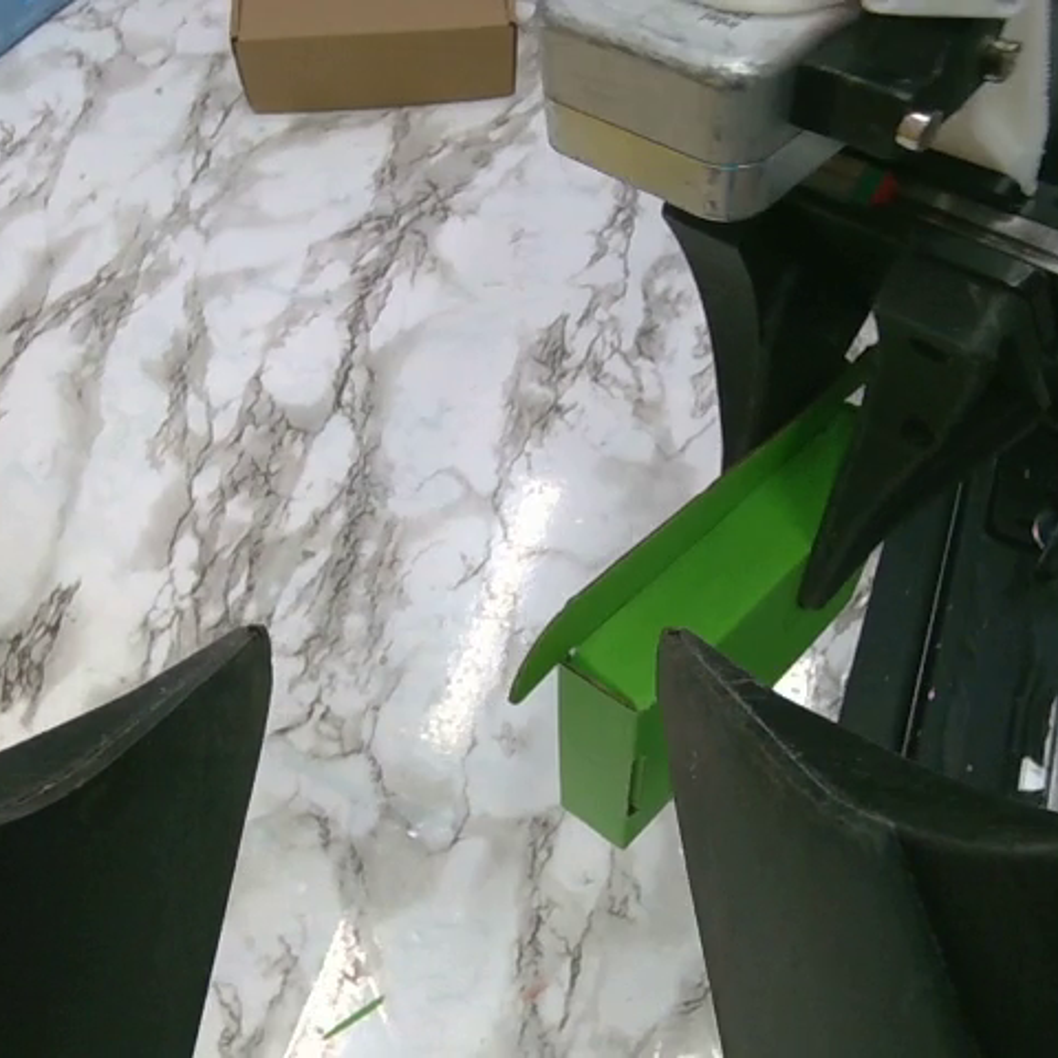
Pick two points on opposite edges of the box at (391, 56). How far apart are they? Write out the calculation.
True size ≈ 17.9 cm
Opposite edges: (236, 56), (514, 56)
Apparent size = 514 − 236 = 278 px
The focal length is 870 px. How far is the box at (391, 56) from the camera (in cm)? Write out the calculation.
Distance from the camera = focal length × true size / apparent size = 870 × 17.9 / 278 = 56.0 cm
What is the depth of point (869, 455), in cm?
19.7
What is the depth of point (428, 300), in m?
0.52
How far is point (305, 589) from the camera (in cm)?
43.9
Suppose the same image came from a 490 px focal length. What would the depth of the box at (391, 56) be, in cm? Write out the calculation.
Distance from the camera = focal length × true size / apparent size = 490 × 17.9 / 278 = 31.6 cm
